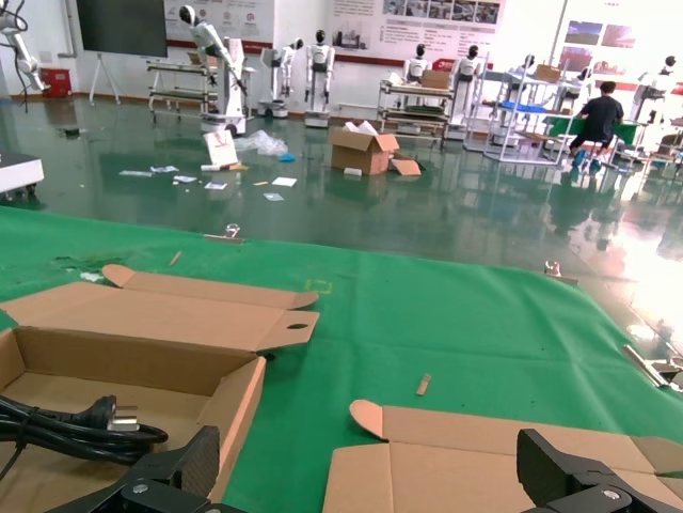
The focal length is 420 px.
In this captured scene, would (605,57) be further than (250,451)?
Yes

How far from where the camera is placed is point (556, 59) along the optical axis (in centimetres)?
499.4

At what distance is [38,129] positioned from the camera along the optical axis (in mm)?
4370

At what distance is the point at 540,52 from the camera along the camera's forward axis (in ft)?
16.551

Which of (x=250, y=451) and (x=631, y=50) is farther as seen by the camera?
(x=631, y=50)

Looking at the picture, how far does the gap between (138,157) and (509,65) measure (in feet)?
14.593

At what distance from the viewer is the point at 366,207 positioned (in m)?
3.340

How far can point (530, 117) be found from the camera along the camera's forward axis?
16.092 feet

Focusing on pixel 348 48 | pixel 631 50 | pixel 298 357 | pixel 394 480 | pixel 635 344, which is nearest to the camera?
pixel 394 480

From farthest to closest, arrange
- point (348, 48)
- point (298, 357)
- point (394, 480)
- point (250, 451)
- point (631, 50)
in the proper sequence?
1. point (348, 48)
2. point (631, 50)
3. point (298, 357)
4. point (250, 451)
5. point (394, 480)

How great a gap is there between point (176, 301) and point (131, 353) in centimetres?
13.3

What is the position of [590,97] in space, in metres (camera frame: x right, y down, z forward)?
(2.941, -1.923, 4.928)

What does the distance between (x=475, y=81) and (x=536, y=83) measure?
90.2 centimetres

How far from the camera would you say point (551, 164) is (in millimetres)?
4885

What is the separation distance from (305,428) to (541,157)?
17.793 feet

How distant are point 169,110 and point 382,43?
3.074 m

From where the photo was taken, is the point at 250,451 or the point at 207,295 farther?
the point at 207,295

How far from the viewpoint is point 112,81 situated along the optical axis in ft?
18.588

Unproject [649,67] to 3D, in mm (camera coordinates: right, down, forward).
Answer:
(3511, -2198, 4749)

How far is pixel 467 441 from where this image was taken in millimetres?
374

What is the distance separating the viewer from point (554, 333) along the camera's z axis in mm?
553

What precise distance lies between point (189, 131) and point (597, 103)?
4.606m

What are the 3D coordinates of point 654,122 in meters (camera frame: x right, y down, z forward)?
(3.554, -1.565, 4.723)
